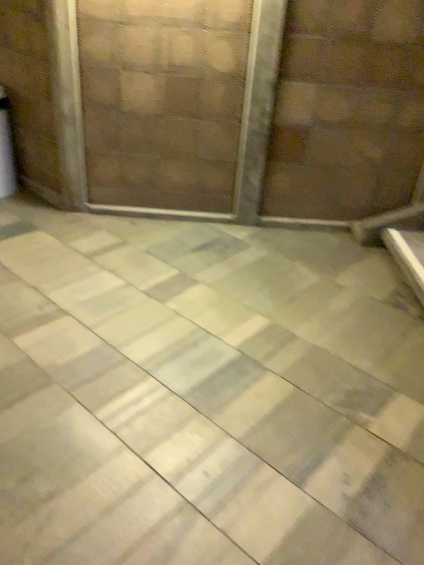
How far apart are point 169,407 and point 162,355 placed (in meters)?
0.32

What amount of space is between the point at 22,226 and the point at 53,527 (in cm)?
219

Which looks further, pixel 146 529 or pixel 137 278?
pixel 137 278

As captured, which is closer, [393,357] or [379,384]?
[379,384]

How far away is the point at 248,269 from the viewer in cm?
289

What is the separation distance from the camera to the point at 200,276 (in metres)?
2.79

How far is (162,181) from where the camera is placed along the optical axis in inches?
130

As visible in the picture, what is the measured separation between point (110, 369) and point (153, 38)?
1.95 metres

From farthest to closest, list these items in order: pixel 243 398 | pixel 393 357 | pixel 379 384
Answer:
pixel 393 357, pixel 379 384, pixel 243 398

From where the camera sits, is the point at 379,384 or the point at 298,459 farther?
the point at 379,384

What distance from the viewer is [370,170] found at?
3.19 meters

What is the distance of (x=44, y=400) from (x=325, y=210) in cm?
226

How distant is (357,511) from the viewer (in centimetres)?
158

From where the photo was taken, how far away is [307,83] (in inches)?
115

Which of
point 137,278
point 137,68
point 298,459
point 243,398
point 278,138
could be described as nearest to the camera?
point 298,459

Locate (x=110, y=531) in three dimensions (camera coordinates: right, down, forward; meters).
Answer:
(-0.31, 0.75, 1.46)

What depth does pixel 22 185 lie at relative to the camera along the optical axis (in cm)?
364

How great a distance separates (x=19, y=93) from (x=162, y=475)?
111 inches

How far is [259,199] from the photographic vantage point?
131 inches

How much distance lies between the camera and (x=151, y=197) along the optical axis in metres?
3.35

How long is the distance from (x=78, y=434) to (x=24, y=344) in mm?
594

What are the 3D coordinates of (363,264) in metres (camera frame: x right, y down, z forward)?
(0.95, -0.11, 3.04)

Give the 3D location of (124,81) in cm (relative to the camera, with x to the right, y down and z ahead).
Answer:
(-54, -122, 295)
